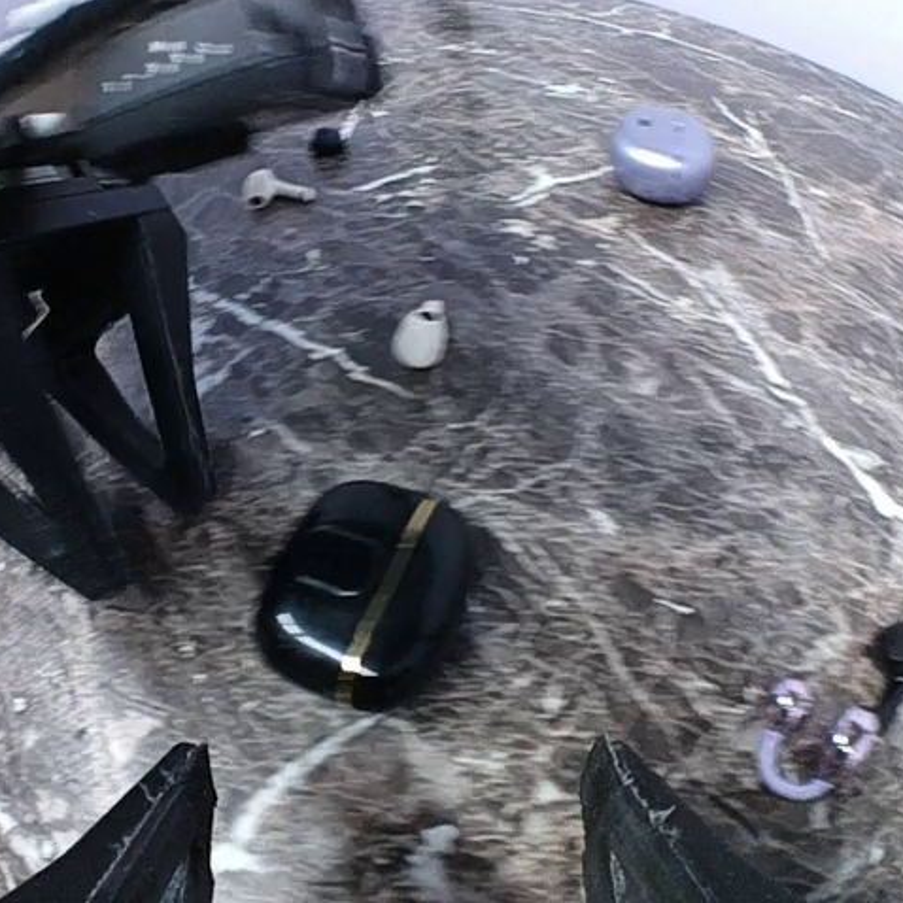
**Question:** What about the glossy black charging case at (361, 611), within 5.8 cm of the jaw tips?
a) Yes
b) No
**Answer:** a

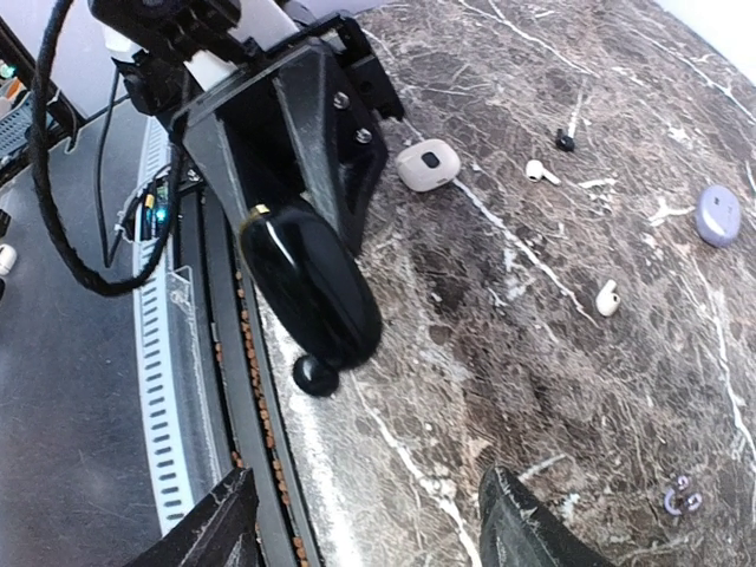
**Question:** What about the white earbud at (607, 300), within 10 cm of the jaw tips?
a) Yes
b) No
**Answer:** b

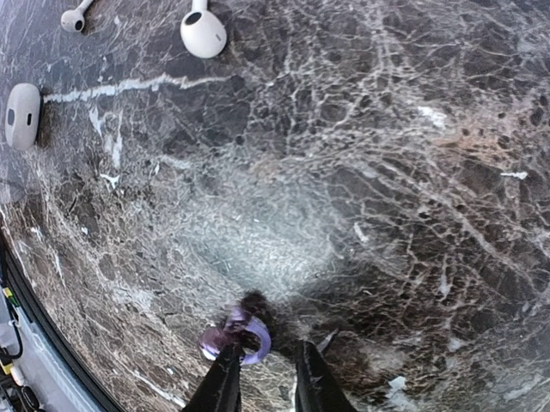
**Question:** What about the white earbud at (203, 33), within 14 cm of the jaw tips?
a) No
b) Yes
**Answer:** b

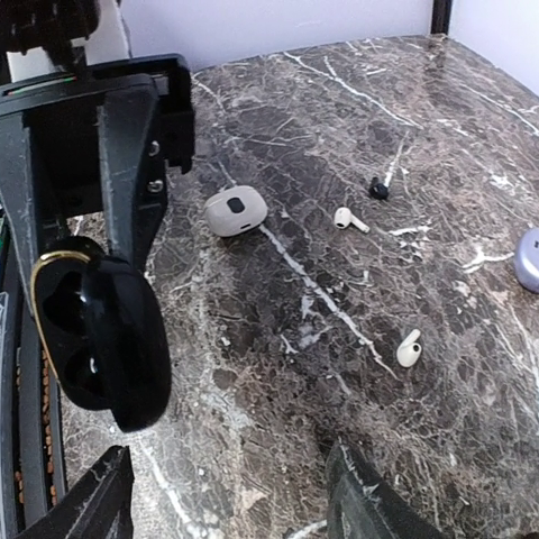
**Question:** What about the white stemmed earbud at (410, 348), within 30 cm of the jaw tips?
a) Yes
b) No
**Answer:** a

